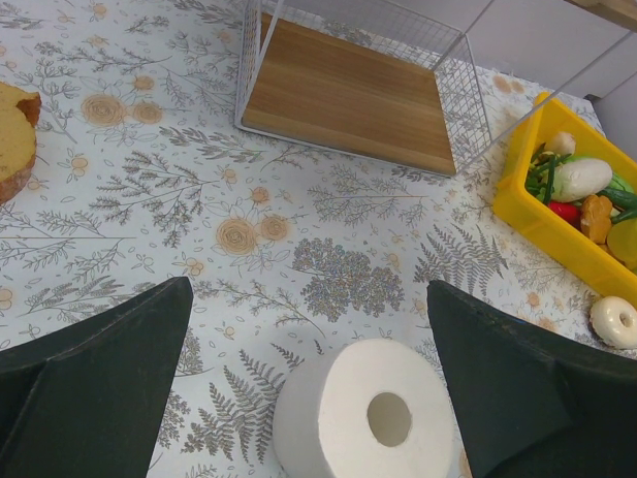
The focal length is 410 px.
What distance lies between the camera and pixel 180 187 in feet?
1.290

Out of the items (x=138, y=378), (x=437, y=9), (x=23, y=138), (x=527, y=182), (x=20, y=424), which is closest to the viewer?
(x=20, y=424)

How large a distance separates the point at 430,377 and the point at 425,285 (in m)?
0.175

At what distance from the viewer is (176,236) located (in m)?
0.371

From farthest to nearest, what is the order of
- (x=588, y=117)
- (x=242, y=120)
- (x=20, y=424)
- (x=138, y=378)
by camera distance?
1. (x=588, y=117)
2. (x=242, y=120)
3. (x=138, y=378)
4. (x=20, y=424)

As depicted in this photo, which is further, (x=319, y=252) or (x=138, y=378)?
(x=319, y=252)

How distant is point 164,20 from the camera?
471 millimetres

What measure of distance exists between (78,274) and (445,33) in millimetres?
624

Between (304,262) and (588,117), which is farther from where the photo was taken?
(588,117)

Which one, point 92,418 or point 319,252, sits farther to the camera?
point 319,252

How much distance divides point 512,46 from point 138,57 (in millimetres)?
605

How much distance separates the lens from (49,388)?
0.230 ft

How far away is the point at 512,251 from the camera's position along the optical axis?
1.785 ft

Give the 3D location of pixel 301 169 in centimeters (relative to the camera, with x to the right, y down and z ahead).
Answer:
(-1.9, -7.8, 46.0)

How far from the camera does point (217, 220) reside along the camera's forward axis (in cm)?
39.4

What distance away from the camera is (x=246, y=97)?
1.343 feet

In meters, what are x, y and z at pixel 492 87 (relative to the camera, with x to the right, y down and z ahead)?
(0.300, -0.261, 0.697)

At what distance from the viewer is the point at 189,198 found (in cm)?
39.2

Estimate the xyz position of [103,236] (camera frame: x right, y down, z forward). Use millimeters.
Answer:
(-186, -2, 346)

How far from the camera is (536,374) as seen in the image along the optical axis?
0.078 meters

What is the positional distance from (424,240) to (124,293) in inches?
13.11

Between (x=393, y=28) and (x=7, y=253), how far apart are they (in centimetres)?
58.8

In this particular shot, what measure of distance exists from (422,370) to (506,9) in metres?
0.600
